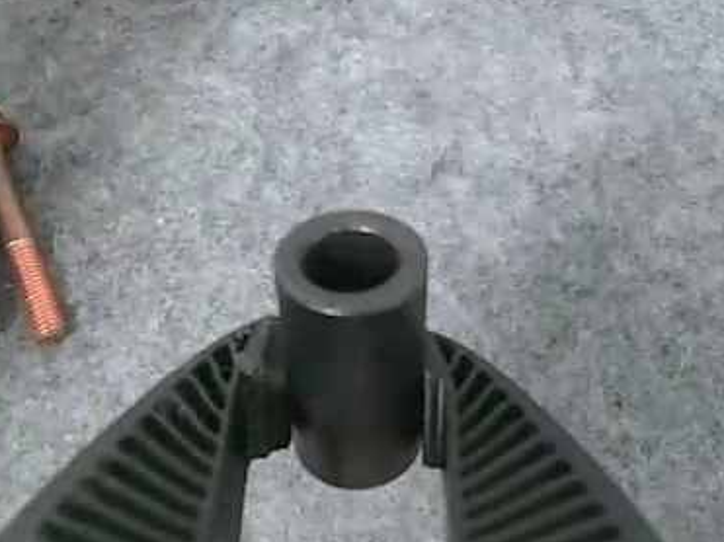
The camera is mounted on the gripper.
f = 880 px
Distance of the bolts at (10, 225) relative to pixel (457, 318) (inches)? 5.0
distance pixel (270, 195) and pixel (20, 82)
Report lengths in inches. 3.6
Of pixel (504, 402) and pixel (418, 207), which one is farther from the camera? pixel (418, 207)
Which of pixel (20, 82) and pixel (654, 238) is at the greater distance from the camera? pixel (20, 82)
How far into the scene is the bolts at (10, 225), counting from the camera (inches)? 10.0
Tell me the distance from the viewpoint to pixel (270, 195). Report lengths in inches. 10.2
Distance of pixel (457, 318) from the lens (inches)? 9.5
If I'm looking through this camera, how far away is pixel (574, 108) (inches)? 10.3
